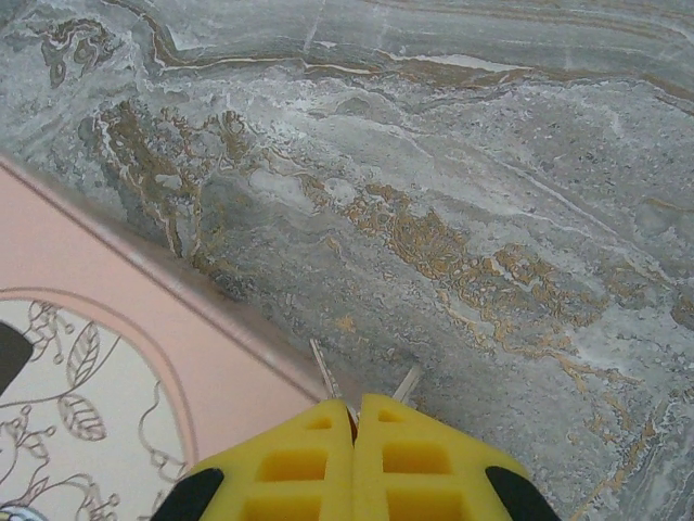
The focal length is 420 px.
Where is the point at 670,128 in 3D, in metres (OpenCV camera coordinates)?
(0.151, -0.062, 0.196)

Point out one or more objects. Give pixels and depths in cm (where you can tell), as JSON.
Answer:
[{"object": "tabletop", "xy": [488, 163], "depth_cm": 20.4}, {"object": "key", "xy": [328, 376]}]

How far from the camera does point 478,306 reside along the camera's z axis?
0.19 m

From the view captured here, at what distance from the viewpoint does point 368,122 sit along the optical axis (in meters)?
0.22

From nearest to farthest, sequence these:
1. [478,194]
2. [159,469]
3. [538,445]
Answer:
[159,469] < [538,445] < [478,194]

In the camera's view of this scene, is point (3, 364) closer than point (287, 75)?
Yes

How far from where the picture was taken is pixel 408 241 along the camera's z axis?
0.657 ft

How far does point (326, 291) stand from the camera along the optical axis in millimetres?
200

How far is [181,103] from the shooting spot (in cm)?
23.7

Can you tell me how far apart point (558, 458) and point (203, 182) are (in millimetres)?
209

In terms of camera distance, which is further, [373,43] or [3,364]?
[373,43]

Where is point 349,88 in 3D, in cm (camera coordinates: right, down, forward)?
(0.1, -9.2, 22.5)

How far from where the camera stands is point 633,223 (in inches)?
7.40

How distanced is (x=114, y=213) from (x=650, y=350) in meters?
0.27

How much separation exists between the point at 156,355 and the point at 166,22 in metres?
0.23

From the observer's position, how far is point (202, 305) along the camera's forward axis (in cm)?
11.8

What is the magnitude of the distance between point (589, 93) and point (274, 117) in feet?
0.52

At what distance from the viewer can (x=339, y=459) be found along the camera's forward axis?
6.6cm
